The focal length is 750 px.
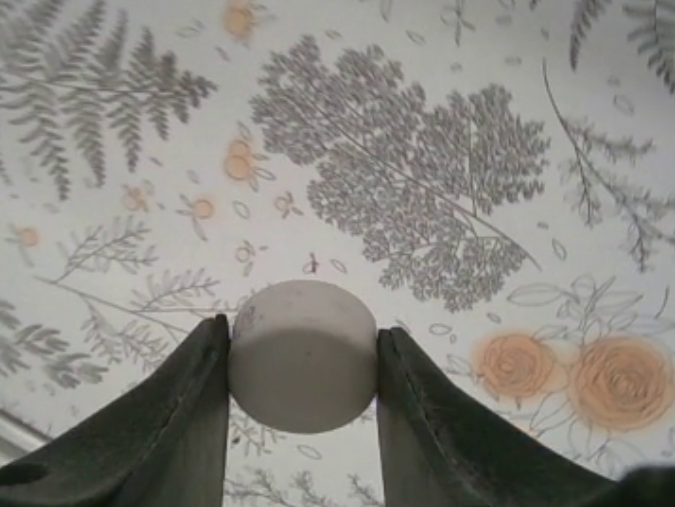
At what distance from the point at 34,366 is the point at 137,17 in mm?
171

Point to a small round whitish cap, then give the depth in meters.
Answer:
(303, 341), 0.135 meters

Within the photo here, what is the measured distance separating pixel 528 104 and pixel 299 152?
9.3cm

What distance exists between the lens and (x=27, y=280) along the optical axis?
346 mm

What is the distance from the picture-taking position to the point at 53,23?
32.0 cm

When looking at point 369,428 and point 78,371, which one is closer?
point 369,428

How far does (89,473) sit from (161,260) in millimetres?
263

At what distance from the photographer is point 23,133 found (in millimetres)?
333

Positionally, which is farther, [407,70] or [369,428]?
[369,428]

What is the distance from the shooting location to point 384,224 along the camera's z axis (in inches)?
12.06

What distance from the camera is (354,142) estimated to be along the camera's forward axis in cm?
30.3

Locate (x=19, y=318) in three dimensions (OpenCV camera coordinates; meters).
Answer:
(-0.152, 0.031, 0.351)

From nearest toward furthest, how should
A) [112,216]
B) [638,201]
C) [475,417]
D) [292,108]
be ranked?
[475,417] < [638,201] < [292,108] < [112,216]

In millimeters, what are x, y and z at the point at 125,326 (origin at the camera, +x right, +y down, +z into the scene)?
(-98, 33, 340)

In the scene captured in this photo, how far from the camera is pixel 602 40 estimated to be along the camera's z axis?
27.7cm

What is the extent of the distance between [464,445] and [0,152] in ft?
1.021

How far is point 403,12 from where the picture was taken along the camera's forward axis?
29.0cm

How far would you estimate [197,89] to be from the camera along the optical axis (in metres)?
0.312
